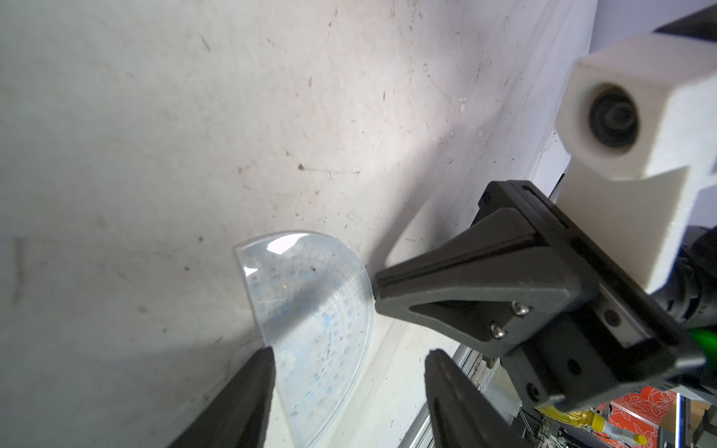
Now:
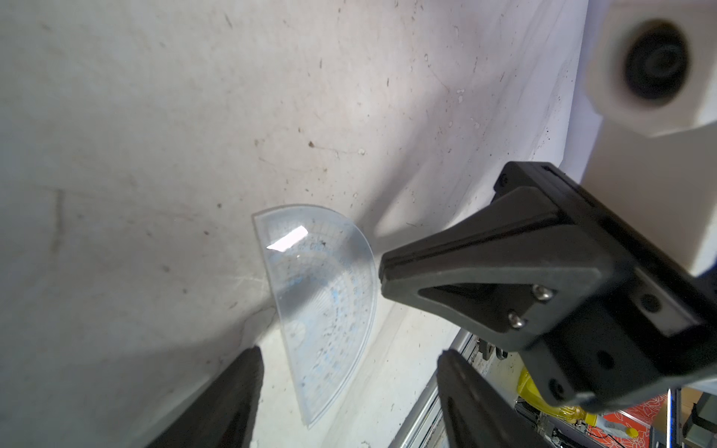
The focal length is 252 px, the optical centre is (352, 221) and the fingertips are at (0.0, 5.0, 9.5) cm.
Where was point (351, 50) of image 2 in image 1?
[343, 65]
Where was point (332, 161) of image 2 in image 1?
[325, 182]
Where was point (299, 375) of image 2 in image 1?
[290, 405]
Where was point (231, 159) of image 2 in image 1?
[212, 189]
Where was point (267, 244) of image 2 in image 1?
[252, 275]
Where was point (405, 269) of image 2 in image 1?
[397, 288]
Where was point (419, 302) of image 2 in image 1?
[410, 316]
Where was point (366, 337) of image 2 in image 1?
[362, 358]
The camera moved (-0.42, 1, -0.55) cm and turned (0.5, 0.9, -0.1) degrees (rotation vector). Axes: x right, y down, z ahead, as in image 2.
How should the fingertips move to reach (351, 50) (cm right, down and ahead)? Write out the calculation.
Match in image 1: (343, 65)
Lens distortion: small, but non-square pixels can throw off triangulation
Depth ≈ 9.9 cm
Right of the camera ≈ -0.1 cm
Down from the camera ≈ -6.3 cm
From the fingertips = (right, down, depth) - fingertips = (-0.1, -6.3, 9.9) - (0.0, 5.0, 9.5) = (-0.1, -11.3, 0.4) cm
Is that point where the fingertips would close? no
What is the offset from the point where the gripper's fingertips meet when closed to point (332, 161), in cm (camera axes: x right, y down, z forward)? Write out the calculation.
Match in image 1: (325, 182)
Lens distortion: small
With the camera's turn undone = (325, 182) rotated by (-0.5, -0.9, 0.1) degrees = (321, 184)
Shift in y = 184 - 161 = 23 px
Pixels from centre = 184 - 221 = -37 px
Depth = (focal length · move down - pixels from centre · move ahead) / shift = (252 · 1 - (-37) · (-0.55)) / 23 = (252 - 20.35) / 23 = 231.65 / 23 = 10.1 cm
Right of the camera = (x - centre x) · depth / focal length = (332 - 352) · 10.1 / 252 = -0.8 cm
Down from the camera = (y - centre y) · depth / focal length = (161 - 221) · 10.1 / 252 = -2.4 cm
From the fingertips = (right, down, depth) - fingertips = (-0.8, -2.4, 10.1) - (0.0, 5.0, 9.5) = (-0.8, -7.4, 0.6) cm
Is that point where the fingertips would close? no
